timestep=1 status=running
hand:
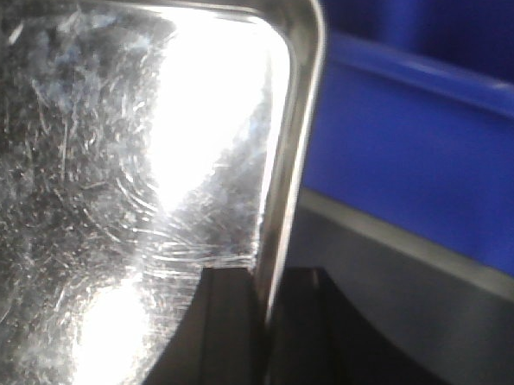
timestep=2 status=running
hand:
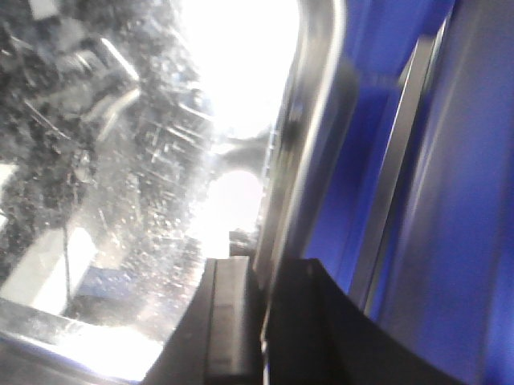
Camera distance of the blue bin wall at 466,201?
14.1 cm
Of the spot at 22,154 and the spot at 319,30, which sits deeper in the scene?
the spot at 22,154
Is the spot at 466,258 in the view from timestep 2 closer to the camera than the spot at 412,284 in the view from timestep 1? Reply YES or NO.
YES
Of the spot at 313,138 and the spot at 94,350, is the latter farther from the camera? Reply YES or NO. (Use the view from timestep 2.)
YES
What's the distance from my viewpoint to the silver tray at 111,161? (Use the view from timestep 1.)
15.4 cm
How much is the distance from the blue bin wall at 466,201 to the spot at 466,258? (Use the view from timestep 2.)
2.3 cm
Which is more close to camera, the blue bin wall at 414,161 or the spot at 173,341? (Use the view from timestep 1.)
the spot at 173,341
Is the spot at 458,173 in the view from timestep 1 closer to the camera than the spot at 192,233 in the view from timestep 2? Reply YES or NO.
NO
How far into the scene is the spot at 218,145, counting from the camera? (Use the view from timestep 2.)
14.0 cm
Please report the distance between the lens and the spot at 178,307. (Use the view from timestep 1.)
14.8 cm
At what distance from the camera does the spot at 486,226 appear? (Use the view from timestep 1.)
32.5 cm
